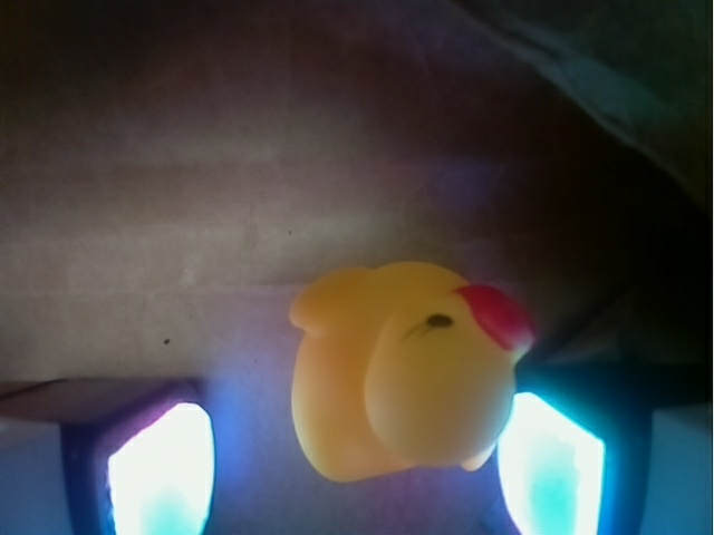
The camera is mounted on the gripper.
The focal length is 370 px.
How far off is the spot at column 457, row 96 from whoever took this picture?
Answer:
7.8 centimetres
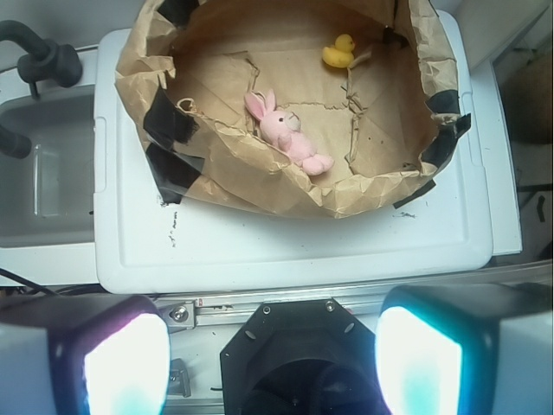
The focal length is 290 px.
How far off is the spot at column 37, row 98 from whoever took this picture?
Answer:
30.8 centimetres
